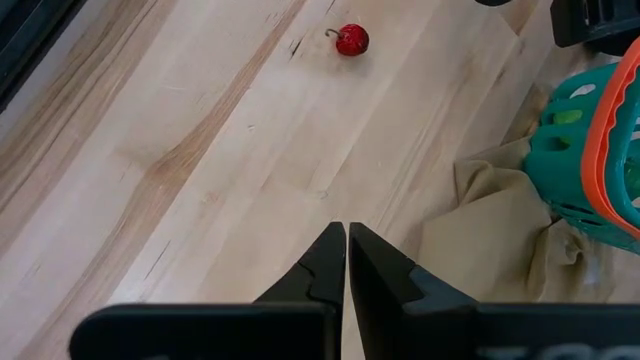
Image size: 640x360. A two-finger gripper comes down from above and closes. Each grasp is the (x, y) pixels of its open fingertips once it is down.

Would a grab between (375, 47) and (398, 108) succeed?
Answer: No

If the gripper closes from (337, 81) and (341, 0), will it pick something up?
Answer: Yes

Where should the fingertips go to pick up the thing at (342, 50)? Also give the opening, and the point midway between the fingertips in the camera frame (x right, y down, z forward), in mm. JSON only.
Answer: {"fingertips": [[334, 13], [362, 70]], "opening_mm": 44, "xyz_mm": [19, -102, 234]}

